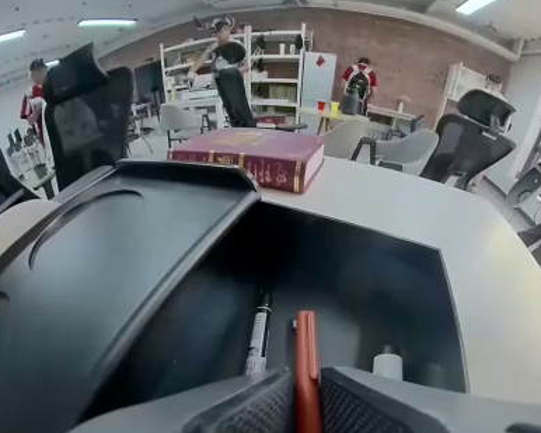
With the red pen at (304,341) set to zero depth, the point at (353,132) sits at 1091 millimetres.
Between the box at (414,278) and the point at (334,143), the object deeper in the scene is the point at (334,143).
Checking the dark marker at (258,332) against the point at (386,118), the one with less depth is the dark marker at (258,332).
